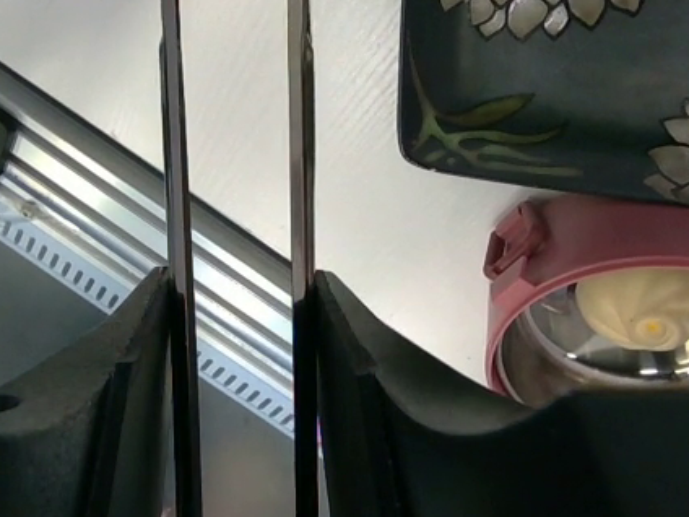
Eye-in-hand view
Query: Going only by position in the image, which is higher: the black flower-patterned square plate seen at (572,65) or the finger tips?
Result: the black flower-patterned square plate seen at (572,65)
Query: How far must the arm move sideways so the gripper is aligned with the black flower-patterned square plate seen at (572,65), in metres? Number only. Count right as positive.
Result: +0.14
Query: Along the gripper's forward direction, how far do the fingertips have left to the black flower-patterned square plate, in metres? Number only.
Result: 0.14
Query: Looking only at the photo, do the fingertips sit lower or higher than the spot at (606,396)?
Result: higher
